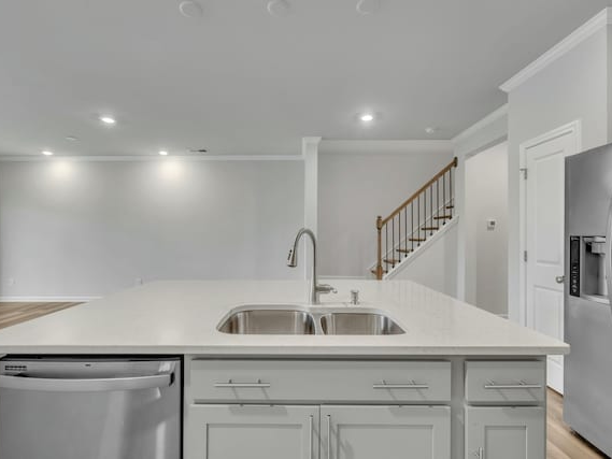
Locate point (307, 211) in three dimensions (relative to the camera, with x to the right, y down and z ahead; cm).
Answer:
(1, -27, 522)

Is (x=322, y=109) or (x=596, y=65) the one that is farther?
(x=322, y=109)

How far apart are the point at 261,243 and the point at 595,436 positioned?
5059 mm

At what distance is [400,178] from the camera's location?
249 inches

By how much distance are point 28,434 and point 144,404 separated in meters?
0.35

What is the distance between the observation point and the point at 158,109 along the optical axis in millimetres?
3980

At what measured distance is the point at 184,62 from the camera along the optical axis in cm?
289

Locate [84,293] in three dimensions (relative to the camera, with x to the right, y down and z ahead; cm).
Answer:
(-400, 117, 635)

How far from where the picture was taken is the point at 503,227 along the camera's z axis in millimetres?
5854

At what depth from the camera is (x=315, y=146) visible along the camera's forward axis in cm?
533

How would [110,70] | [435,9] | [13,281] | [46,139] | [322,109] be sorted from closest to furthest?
[435,9]
[110,70]
[322,109]
[46,139]
[13,281]

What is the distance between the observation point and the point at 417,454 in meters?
1.09

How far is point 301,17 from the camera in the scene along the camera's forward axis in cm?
231

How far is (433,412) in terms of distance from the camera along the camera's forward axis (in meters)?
1.09

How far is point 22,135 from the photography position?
495 cm

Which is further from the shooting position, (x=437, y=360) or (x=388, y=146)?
(x=388, y=146)

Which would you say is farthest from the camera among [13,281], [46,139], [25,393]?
[13,281]

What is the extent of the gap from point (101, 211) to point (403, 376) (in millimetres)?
6660

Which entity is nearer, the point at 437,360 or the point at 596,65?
the point at 437,360

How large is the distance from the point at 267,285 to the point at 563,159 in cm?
240

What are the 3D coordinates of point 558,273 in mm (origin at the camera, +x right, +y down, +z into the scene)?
(1935, 338, 2804)

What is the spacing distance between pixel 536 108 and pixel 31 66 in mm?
4230

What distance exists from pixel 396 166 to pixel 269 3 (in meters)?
4.55
